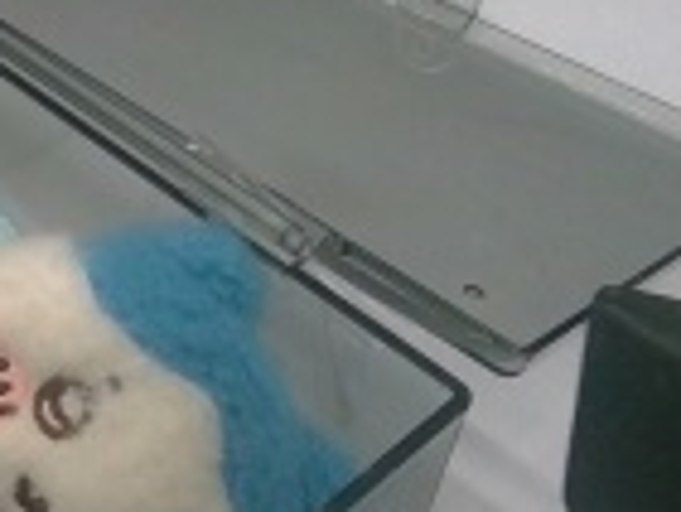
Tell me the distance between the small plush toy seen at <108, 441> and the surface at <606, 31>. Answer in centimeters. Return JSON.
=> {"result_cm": 20.1}
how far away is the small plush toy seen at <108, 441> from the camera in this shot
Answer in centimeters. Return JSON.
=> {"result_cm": 12.3}
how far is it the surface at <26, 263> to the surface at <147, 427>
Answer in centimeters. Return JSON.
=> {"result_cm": 2.8}
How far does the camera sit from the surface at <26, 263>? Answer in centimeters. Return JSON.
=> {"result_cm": 13.3}
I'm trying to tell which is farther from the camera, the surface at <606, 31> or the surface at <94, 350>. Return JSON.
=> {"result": "surface at <606, 31>"}
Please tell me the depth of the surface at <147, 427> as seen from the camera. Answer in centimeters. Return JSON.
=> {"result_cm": 12.4}
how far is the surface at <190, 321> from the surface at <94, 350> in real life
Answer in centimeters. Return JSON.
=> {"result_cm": 1.3}
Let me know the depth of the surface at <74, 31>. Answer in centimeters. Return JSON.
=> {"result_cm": 25.2}
